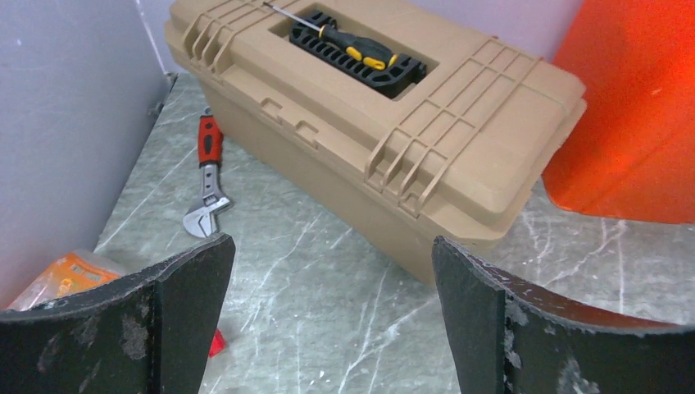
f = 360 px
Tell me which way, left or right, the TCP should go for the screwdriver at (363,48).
right

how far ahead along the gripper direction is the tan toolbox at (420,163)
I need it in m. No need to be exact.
0.12 m

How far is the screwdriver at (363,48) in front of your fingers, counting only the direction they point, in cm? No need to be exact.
26 cm

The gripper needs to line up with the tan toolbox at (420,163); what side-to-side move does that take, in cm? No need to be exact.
6 cm right

